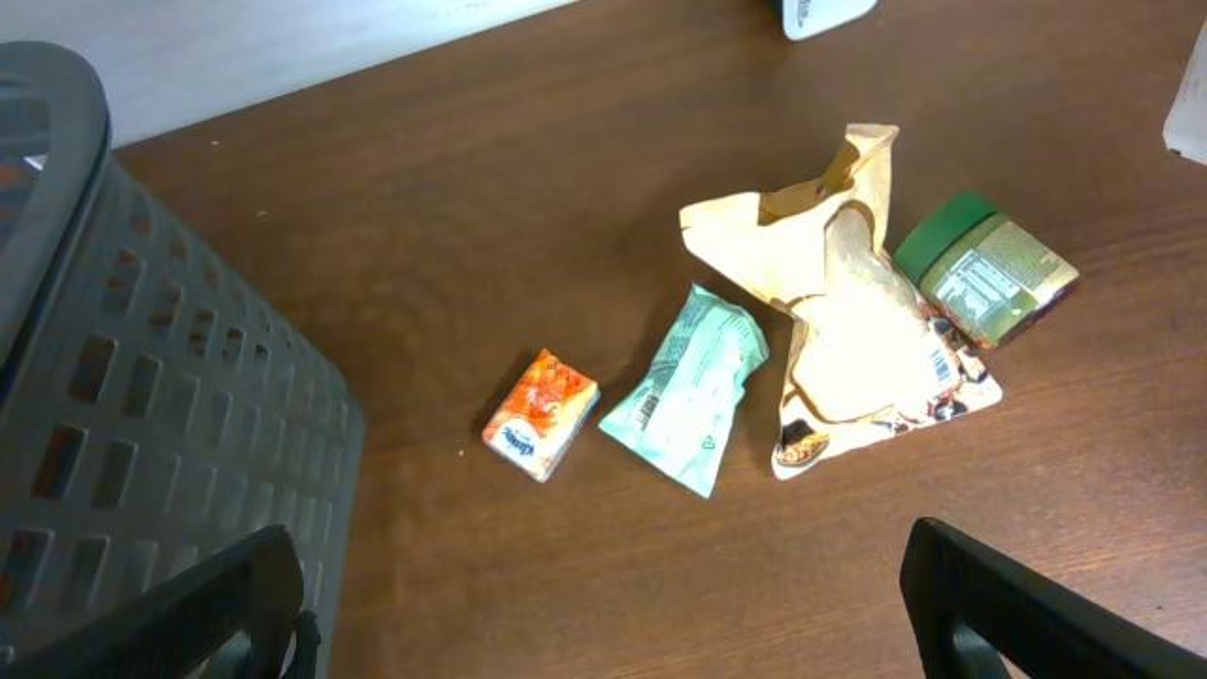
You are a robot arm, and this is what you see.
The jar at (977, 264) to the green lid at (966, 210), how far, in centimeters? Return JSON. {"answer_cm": 3.7}
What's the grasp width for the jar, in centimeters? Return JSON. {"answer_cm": 8.5}
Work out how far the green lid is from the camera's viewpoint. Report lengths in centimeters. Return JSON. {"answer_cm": 37.3}
